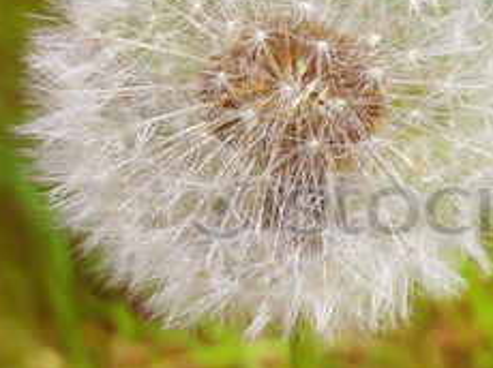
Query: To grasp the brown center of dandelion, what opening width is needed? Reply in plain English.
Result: To grasp the brown center of dandelion, the gripper must open about 1.6 centimetres.
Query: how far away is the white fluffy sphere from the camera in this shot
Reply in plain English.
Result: The z-distance from the camera to the white fluffy sphere is 16.8 centimetres.
